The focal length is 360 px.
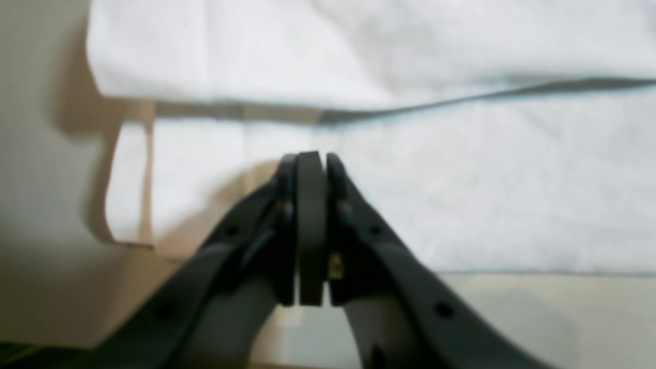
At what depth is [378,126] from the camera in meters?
0.135

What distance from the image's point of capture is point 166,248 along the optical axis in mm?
134

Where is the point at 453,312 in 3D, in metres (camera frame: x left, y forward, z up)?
(-0.022, 0.063, -0.022)

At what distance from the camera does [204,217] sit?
0.134 meters

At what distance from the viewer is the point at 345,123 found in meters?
0.135

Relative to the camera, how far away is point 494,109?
0.445 ft

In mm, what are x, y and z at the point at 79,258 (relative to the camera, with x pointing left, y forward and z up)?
(104, 143, -31)

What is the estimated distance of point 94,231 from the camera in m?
0.141

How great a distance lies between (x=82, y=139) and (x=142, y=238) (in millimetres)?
47

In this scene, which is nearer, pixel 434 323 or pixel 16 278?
pixel 434 323

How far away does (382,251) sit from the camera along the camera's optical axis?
7.8 centimetres

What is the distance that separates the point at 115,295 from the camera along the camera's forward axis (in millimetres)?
141

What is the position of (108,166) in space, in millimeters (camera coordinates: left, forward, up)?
(87, 138, 7)

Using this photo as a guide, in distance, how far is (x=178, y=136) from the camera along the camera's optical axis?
13.4 centimetres

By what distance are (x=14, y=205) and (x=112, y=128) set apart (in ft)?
0.203

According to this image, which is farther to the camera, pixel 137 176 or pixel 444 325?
pixel 137 176

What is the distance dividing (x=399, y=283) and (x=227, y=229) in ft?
0.140

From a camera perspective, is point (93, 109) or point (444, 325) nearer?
point (444, 325)

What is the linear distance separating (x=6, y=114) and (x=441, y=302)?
0.184m

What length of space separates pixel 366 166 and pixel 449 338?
84 millimetres

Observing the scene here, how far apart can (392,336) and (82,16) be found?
15.7 cm
